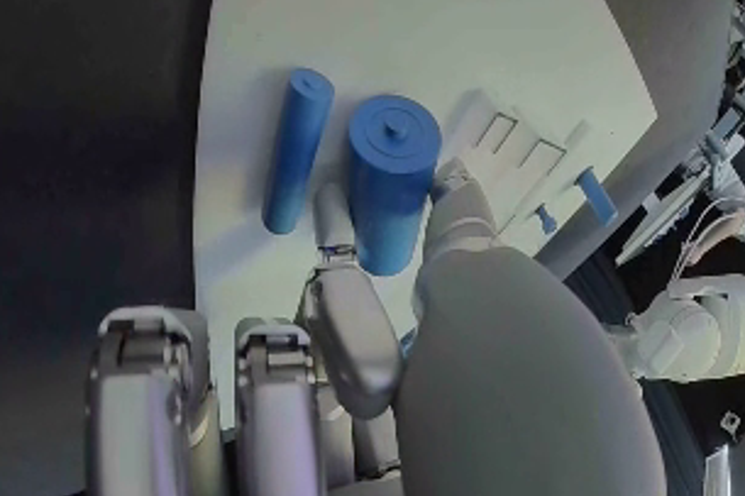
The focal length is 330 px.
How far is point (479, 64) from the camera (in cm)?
12.5
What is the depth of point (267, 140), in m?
0.104
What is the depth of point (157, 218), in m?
0.101
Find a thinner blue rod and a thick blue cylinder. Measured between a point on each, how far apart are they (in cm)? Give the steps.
Thinner blue rod: pixel (294, 147), depth ≈ 9.7 cm
Thick blue cylinder: pixel (392, 182), depth ≈ 10.5 cm
Gap in the image plane ≈ 3.2 cm
Depth gap = 10.5 − 9.7 = 0.8 cm
Distance = √(gap in the image plane² + depth gap²) = √(3.2² + 0.8²) = 3.3 cm
